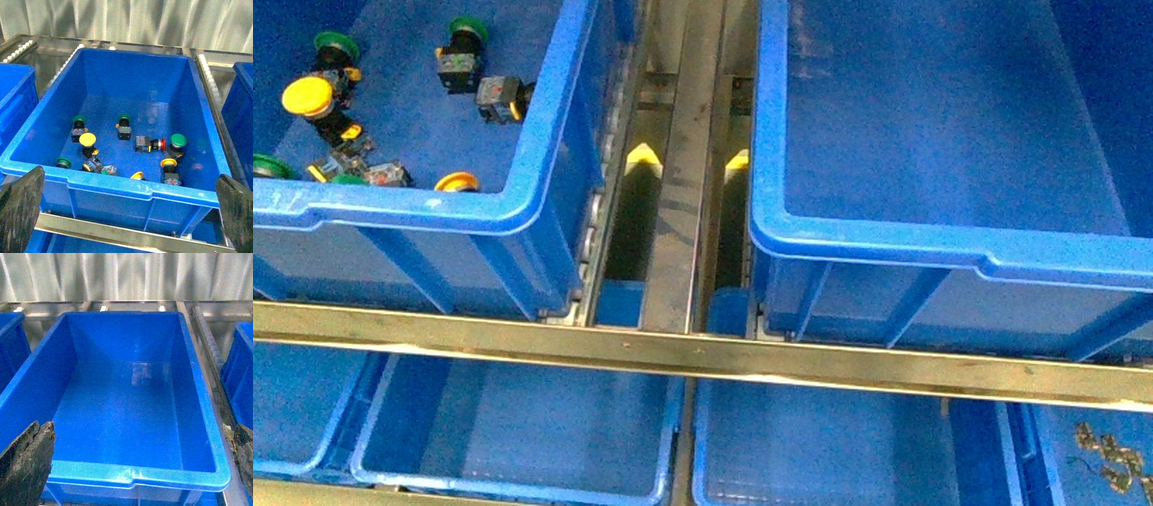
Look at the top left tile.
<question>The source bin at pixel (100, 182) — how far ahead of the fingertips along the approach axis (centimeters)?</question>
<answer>14.5</answer>
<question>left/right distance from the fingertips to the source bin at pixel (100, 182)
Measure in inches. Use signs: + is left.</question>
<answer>+0.9</answer>
